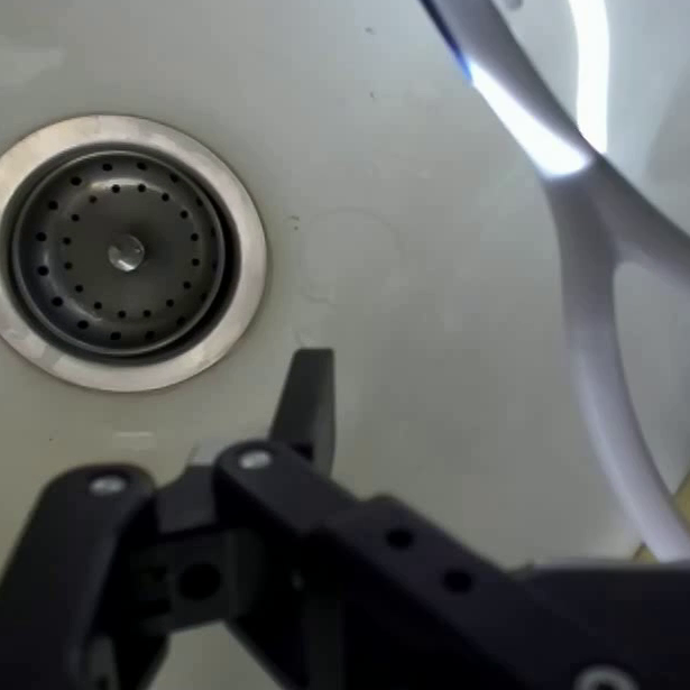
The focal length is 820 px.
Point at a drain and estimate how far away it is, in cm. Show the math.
Location: (113, 226)
Edge pixels: (116, 116), (116, 389)
Apparent span = 389 - 116 = 273 px
Actual span ≈ 10.7 cm
Depth = focal length · actual span / apparent span = 820 · 10.7 / 273 = 32.1 cm
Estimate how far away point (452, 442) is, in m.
0.343
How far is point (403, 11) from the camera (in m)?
0.292
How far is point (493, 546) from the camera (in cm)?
35.3
